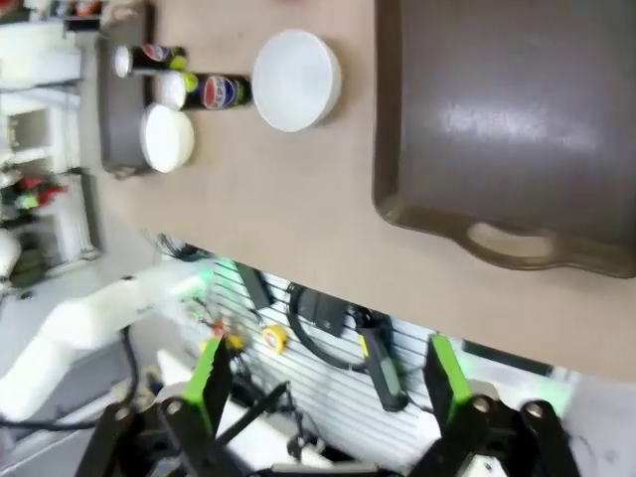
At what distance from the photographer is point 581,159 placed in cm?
25.0

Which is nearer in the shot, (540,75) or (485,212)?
(540,75)

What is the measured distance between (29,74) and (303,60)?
405.6 centimetres

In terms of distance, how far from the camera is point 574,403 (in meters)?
1.012

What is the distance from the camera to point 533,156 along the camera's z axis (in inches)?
10.92

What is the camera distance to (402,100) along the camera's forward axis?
1.109 feet

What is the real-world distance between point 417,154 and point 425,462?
319 millimetres

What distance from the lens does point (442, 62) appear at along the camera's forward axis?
0.300 meters

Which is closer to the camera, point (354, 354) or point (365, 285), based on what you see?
point (365, 285)

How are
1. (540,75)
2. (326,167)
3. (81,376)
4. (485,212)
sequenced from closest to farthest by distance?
(540,75), (485,212), (326,167), (81,376)

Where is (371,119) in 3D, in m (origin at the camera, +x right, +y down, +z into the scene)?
(0.057, -0.136, 0.371)

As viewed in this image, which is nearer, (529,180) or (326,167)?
(529,180)

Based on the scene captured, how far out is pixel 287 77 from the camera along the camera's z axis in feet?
1.362

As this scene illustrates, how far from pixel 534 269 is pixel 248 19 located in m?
0.467

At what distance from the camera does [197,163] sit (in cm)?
57.9

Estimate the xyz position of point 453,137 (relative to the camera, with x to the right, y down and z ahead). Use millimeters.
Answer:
(130, -104, 319)

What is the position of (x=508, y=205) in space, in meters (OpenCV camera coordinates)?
(0.178, -0.038, 0.305)

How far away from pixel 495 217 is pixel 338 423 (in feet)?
2.156

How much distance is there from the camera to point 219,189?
0.559 meters

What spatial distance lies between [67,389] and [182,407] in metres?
5.580

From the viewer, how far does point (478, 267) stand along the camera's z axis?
13.57 inches

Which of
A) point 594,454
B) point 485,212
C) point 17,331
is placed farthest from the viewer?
point 17,331

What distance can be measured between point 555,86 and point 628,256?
0.542ft
